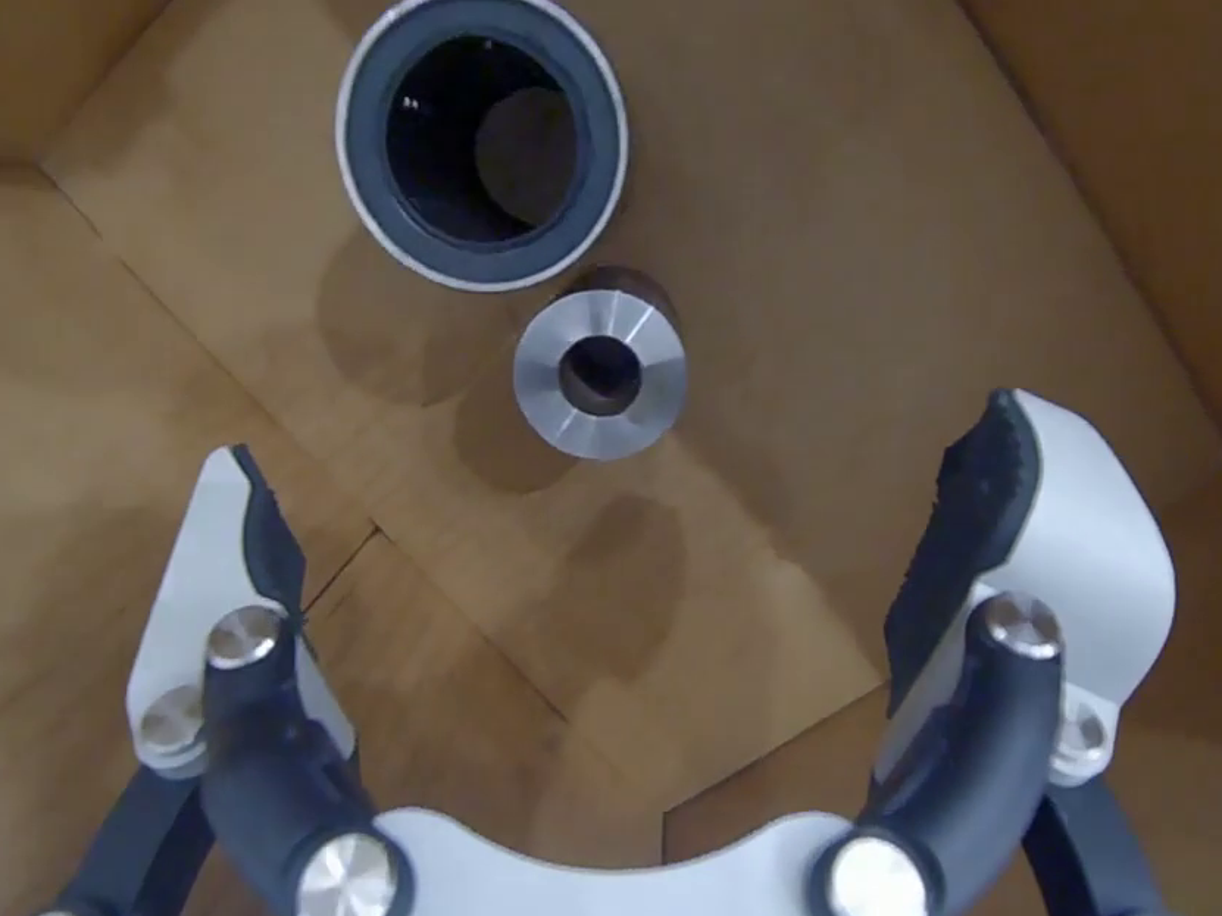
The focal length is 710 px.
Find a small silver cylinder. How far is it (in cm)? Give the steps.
Pixel: (597, 369)
Opposite edges: (534, 430), (672, 313)
Size in the image = sqrt((672 - 534)^2 + (430 - 313)^2) = 181 px
Actual size: about 3.9 cm
Depth = focal length * actual size / size in the image = 710 * 3.9 / 181 = 15.3 cm
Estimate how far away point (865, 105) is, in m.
0.176
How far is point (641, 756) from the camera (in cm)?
23.9
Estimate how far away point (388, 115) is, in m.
0.118
